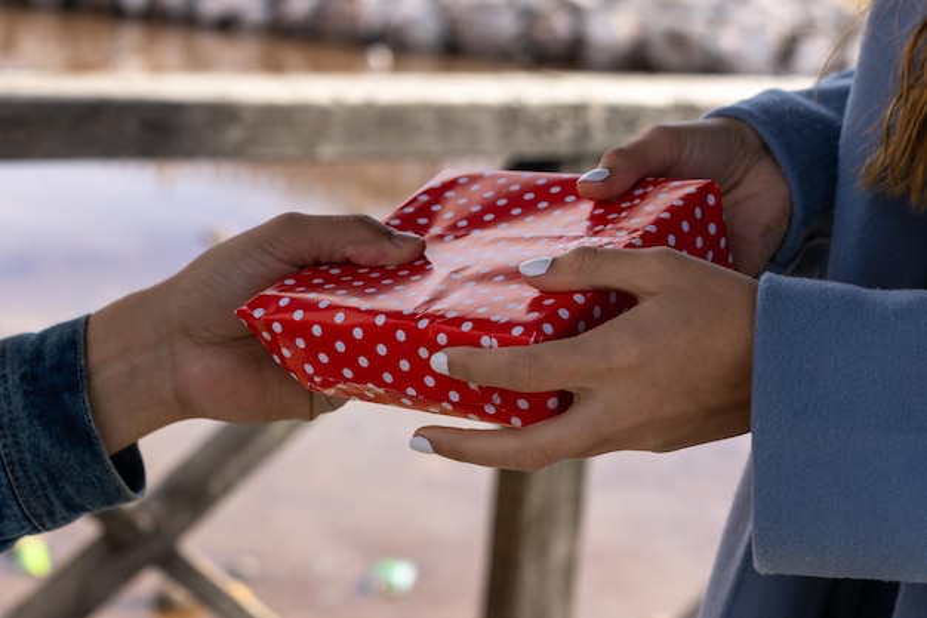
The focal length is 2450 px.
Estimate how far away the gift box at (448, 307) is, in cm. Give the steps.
Edge pixels: (239, 316), (720, 192)
Real size ~ 24.2 cm
Apparent size = sqrt((720 - 239)**2 + (316 - 192)**2) = 497 px
Depth = focal length * real size / apparent size = 2450 * 24.2 / 497 = 119.3 cm
